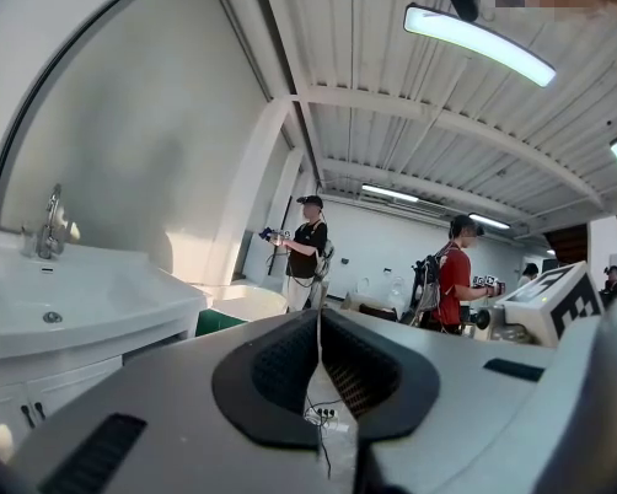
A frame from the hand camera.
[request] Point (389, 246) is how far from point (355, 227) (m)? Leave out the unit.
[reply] 0.84
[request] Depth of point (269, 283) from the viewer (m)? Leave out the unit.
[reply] 2.74
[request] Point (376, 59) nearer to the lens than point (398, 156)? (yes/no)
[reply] yes
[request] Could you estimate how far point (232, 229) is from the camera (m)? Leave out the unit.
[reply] 1.53
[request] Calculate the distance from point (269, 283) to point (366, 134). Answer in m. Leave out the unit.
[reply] 2.53
